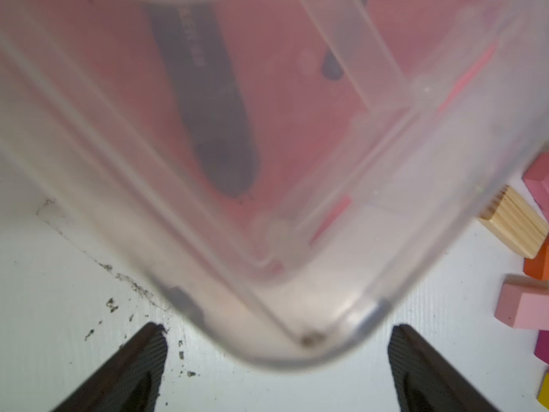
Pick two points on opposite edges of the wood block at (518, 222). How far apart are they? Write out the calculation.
Physical span: about 3.3 cm
Edge pixels: (501, 241), (532, 208)
Span in pixels = sqrt((532 - 501)^2 + (241 - 208)^2) = 45 px
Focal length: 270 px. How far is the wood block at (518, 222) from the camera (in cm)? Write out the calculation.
Depth = focal length * physical span / span in pixels = 270 * 3.3 / 45 = 19.8 cm
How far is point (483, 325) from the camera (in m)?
0.225
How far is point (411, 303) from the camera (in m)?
0.203
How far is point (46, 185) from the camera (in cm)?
13.5
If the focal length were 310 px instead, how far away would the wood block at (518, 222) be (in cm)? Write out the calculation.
Depth = focal length * physical span / span in pixels = 310 * 3.3 / 45 = 22.7 cm
